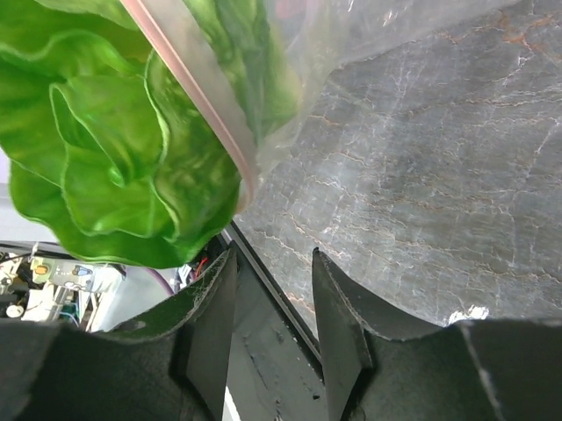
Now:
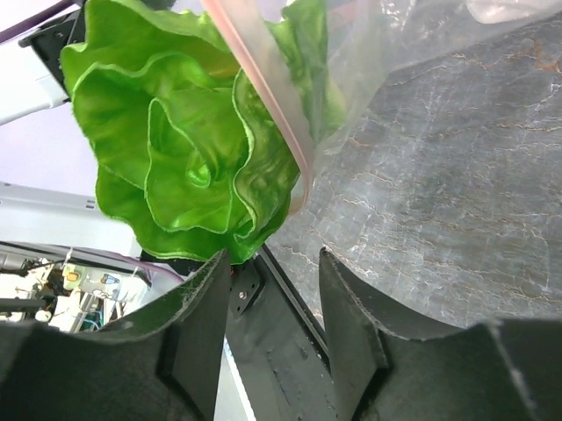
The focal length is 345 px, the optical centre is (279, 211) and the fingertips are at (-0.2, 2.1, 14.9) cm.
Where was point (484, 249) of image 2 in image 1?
[453, 227]
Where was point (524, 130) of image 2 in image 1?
[492, 105]
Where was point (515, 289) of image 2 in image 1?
[483, 266]
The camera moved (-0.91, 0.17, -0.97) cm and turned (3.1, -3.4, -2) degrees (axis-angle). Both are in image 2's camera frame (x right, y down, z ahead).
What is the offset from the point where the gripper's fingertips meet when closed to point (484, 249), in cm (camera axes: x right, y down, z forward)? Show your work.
Same point in image 1: (453, 227)
Lens distortion: small
Without the rotation = (453, 227) rotated by (-3.1, 3.4, 2) degrees = (479, 253)
Shift in x = 479 - 484 = -5 px, too small to triangulate
Estimated depth ≈ 25.5 cm
Right of the camera ≈ 15.3 cm
Down from the camera ≈ 2.9 cm
Offset = (right, down, depth) - fingertips = (15.3, 2.9, 25.5) - (-0.2, 2.1, 14.9) = (15.5, 0.8, 10.6) cm
Between the fingers? no
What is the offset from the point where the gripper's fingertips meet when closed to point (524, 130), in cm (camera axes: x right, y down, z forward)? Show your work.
Same point in image 1: (492, 105)
Lens distortion: small
Without the rotation = (492, 105) rotated by (-3.1, 3.4, 2) degrees = (521, 129)
Shift in x = 521 - 524 = -3 px, too small to triangulate
Estimated depth ≈ 25.9 cm
Right of the camera ≈ 18.7 cm
Down from the camera ≈ -6.2 cm
Offset = (right, down, depth) - fingertips = (18.7, -6.2, 25.9) - (-0.2, 2.1, 14.9) = (18.9, -8.3, 11.0) cm
Between the fingers? no
